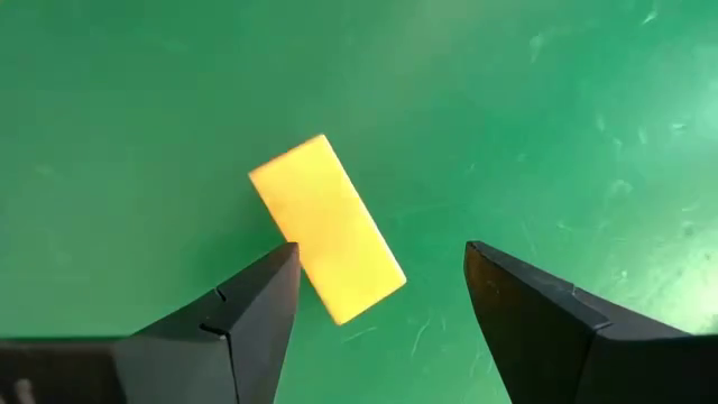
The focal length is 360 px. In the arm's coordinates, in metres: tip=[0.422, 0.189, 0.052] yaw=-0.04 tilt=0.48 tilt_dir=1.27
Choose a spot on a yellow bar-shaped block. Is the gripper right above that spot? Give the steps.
Yellow bar-shaped block: at (327, 228)
Spot straight below the gripper: (384, 258)
Offset right in the picture: about -0.019 m
Offset up in the picture: about 0.010 m
Picture right, in the arm's axes = (cos(yaw), sin(yaw)) = (cos(-0.04), sin(-0.04)) = (0.999, -0.040)
Picture up, in the arm's axes = (-sin(yaw), cos(yaw)) = (0.040, 0.999)
Move = offset right * picture right + offset up * picture up = -0.019 * (0.999, -0.040) + 0.010 * (0.040, 0.999) = (-0.019, 0.011) m
Target = tip + move = (0.422, 0.189) + (-0.019, 0.011) = (0.403, 0.200) m
Distance to move = sqrt((-0.019)^2 + 0.011^2) = 0.022 m
Lined up (within 0.02 m)? 0.022 >= 0.02, so no
